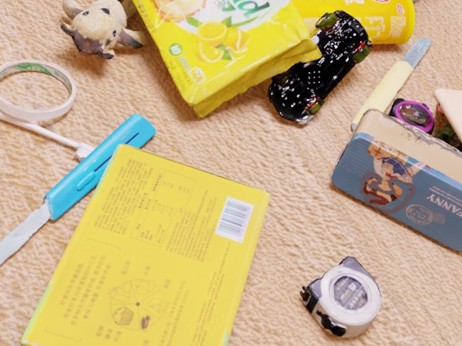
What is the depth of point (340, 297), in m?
0.712
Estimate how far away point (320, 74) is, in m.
0.875
